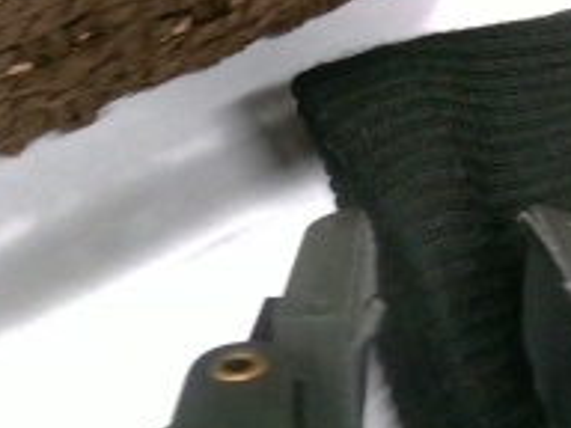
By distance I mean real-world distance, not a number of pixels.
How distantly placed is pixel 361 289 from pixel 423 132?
0.106 feet

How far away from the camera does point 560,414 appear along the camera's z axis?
0.245 feet

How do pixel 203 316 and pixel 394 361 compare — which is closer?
pixel 394 361

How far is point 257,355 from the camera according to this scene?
2.73 inches

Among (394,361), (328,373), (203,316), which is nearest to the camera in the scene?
(328,373)

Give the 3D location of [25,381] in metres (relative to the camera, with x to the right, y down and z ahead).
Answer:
(-0.040, 0.026, 0.107)

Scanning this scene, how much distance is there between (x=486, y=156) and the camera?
9.7 centimetres

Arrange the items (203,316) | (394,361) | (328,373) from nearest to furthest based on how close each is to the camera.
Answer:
(328,373), (394,361), (203,316)

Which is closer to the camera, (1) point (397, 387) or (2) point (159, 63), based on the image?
(1) point (397, 387)

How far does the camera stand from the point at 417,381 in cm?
8.7

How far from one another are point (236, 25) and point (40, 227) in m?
0.048

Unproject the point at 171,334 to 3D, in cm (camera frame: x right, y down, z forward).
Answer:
(-1.8, 2.0, 10.9)

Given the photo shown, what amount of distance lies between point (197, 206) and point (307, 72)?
31 millimetres

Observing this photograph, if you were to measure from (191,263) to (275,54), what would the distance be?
0.044 meters

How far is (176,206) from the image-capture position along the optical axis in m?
0.117

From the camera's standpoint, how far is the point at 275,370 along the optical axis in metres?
0.067

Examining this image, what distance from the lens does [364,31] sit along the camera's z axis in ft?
0.421

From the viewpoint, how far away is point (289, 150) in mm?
120

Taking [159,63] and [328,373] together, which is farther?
[159,63]

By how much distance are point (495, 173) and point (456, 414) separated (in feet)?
0.121

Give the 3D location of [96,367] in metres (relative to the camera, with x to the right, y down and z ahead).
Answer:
(-0.029, 0.024, 0.107)

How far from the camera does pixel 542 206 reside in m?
0.089

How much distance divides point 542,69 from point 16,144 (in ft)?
0.294
